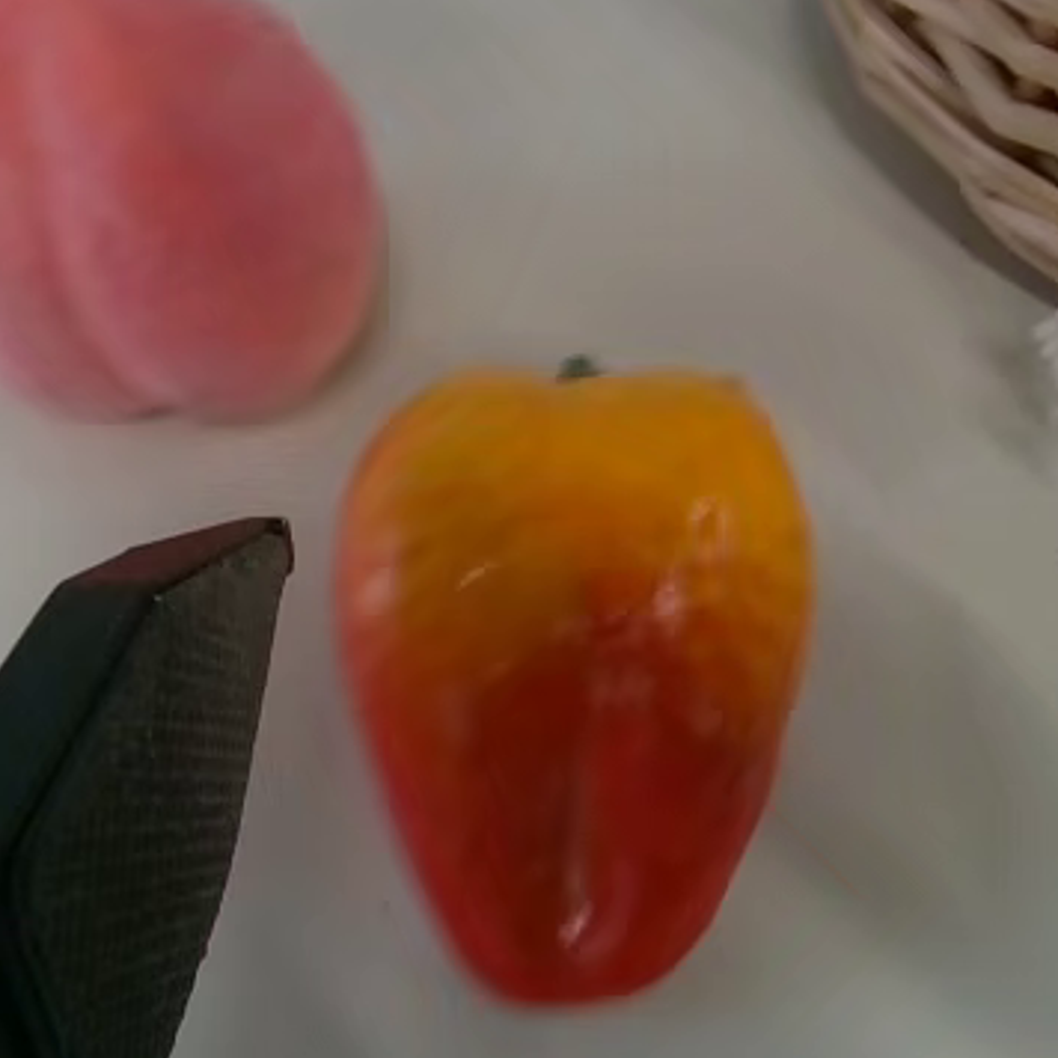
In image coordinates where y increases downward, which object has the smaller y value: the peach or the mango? the peach
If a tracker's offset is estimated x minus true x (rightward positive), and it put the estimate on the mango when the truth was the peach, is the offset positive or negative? positive
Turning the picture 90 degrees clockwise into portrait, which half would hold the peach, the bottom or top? top
